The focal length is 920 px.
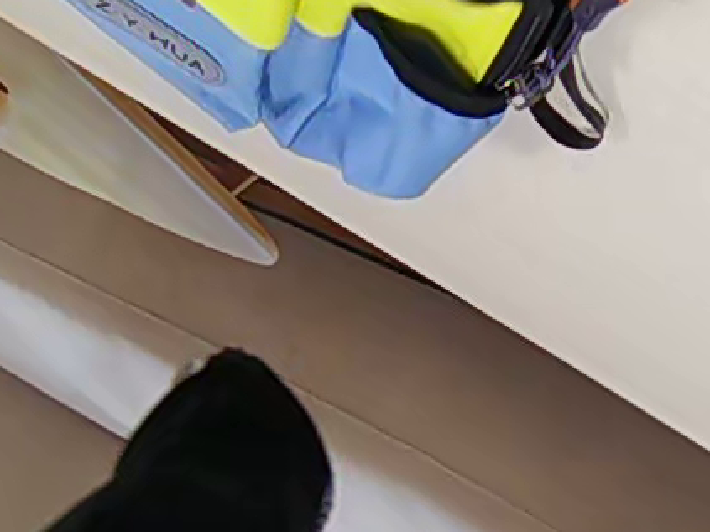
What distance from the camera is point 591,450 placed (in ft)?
1.717

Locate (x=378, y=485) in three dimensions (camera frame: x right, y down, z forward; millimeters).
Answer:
(14, 127, 530)

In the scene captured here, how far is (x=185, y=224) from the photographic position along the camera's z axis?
2.254ft

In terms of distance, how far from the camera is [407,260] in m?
0.590

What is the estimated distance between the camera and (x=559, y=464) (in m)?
0.521

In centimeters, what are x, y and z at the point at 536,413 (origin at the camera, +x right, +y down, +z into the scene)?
(10.8, 8.8, 54.2)

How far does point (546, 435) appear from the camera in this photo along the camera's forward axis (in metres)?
0.532

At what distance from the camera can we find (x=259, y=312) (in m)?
0.621

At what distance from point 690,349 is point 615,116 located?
15.1 cm

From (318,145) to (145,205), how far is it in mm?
320

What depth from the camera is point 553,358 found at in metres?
0.562

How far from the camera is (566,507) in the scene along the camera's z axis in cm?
50.6

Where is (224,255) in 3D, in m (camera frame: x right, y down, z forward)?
(-0.082, -0.004, 0.657)

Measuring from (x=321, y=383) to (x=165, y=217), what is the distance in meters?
0.183

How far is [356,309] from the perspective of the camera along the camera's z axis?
0.606m

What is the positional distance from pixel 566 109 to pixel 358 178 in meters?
0.089
